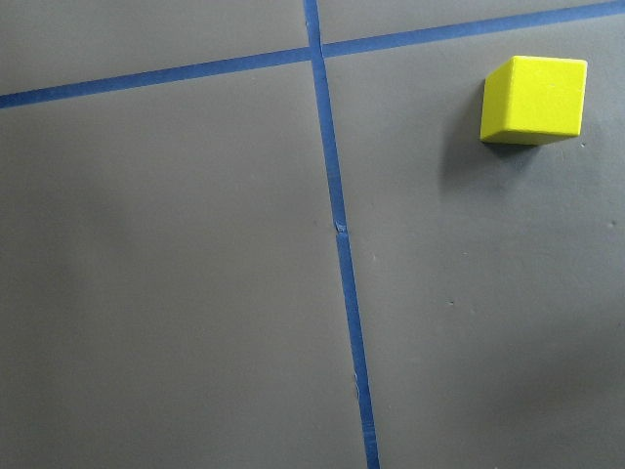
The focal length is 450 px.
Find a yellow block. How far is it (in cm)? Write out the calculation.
Pixel: (534, 93)
Endpoints: (484, 97), (582, 104)
Span in pixels = sqrt((582 - 484)**2 + (104 - 97)**2) = 98 px
True span ~ 6.4 cm
Depth = focal length * true span / span in pixels = 450 * 6.4 / 98 = 29.4 cm
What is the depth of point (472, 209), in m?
0.344
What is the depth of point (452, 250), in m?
0.346
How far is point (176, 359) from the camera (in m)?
0.357
